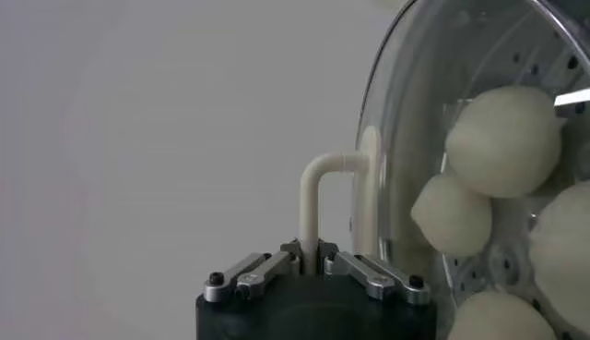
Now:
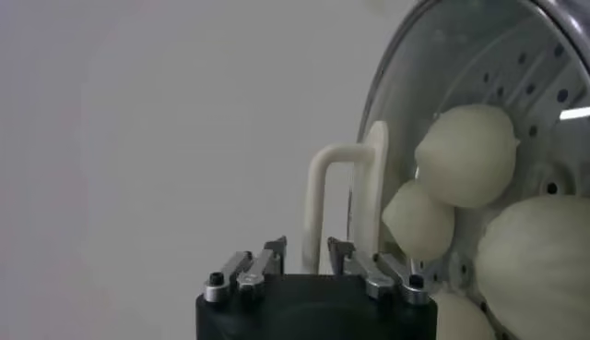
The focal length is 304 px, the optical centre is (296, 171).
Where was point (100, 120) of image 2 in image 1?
[118, 136]
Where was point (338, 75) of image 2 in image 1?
[352, 73]
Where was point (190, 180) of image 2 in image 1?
[209, 190]
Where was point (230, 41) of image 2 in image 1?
[241, 48]
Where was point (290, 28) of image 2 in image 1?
[300, 30]
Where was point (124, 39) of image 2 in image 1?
[137, 54]
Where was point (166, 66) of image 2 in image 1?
[179, 78]
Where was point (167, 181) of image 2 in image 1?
[186, 192]
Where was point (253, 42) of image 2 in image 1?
[264, 48]
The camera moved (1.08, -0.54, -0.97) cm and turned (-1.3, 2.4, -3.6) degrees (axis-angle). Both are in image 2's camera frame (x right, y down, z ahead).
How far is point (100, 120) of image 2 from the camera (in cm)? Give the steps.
Match in image 1: (118, 136)
Lens distortion: small
With the camera's turn undone = (118, 136) rotated by (1.3, -2.4, 3.6) degrees = (103, 116)
Parallax in y = 116 − 120 = -4 px, too small to triangulate
Estimated depth ≈ 50.8 cm
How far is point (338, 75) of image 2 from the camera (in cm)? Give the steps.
Match in image 1: (352, 73)
Lens distortion: small
With the camera's turn undone = (352, 73) rotated by (1.3, -2.4, 3.6) degrees = (346, 69)
Parallax in x = 346 − 338 = 8 px, too small to triangulate
Estimated depth ≈ 53.2 cm
